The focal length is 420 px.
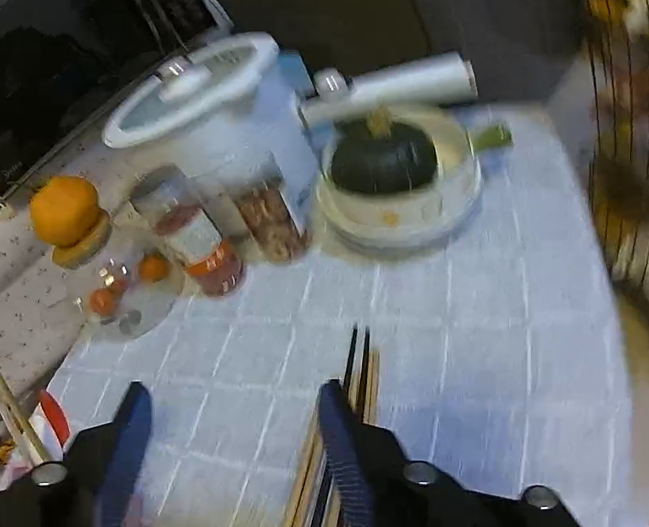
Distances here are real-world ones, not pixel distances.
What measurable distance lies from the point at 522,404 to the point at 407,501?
245 millimetres

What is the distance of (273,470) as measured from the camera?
0.303 meters

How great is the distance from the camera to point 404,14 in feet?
1.878

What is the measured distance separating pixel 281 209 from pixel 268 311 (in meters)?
0.101

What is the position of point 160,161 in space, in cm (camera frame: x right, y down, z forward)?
(-16.5, -10.8, 40.4)

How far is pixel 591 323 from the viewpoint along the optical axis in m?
0.297

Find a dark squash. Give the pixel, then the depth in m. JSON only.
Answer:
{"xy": [385, 161], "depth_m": 0.356}

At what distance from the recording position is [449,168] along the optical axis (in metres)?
0.363

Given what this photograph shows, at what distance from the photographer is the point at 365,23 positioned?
0.632 metres

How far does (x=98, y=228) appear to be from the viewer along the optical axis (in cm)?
40.1

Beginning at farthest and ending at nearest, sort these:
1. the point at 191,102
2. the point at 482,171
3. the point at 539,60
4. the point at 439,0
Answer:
the point at 539,60
the point at 439,0
the point at 482,171
the point at 191,102

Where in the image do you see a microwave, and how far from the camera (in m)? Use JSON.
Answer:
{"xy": [58, 68], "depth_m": 0.465}

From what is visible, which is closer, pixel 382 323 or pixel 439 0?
pixel 382 323

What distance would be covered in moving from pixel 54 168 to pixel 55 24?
0.229m

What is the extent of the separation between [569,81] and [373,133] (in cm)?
93.7

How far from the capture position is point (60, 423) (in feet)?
0.761

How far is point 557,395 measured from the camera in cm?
27.2

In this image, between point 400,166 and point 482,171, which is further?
point 482,171

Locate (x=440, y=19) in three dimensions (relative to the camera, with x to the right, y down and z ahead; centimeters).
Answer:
(18.9, -35.8, 54.1)
